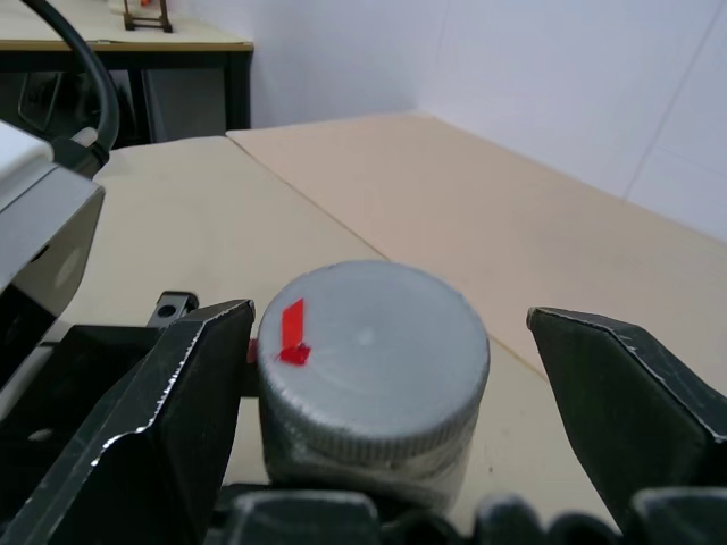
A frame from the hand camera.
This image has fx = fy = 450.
What's the depth of the lid at (369, 353) in this frame (cm)? Round it. Return JSON. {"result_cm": 8}
Is the distance from the camera to the spot at pixel (392, 355) greater than the distance to the spot at pixel (108, 400)? Return JSON. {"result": true}
Using depth, how far is the spot at pixel (322, 383) from the lid at (369, 353) (cm)? Round it. Return JSON. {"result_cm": 1}
What distance is the spot at pixel (322, 383) from the camera at (cm)? Round it. Return JSON. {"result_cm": 8}
